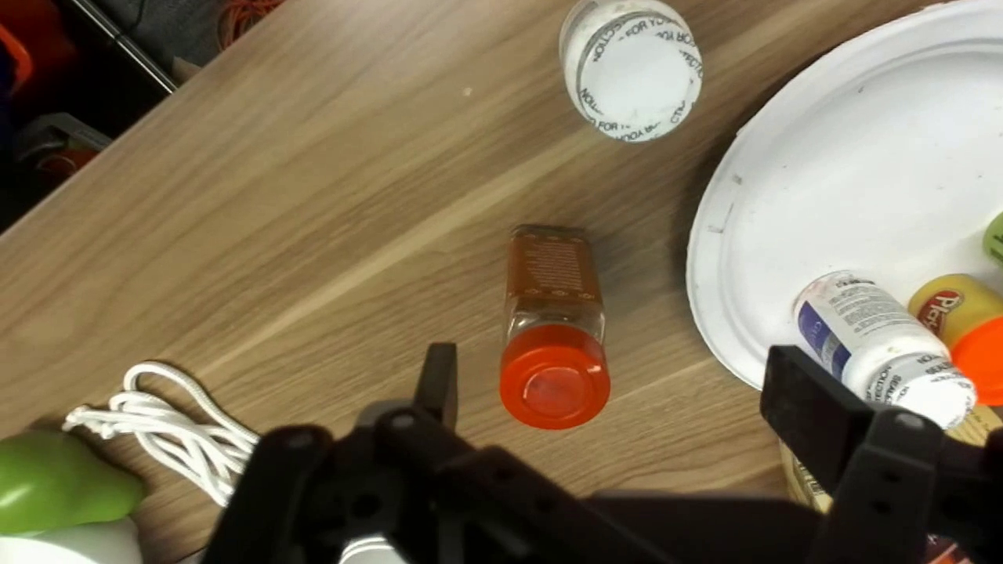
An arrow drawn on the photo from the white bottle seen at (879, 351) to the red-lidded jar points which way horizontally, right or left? left
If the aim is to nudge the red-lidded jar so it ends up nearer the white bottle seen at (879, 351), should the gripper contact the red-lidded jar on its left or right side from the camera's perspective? left
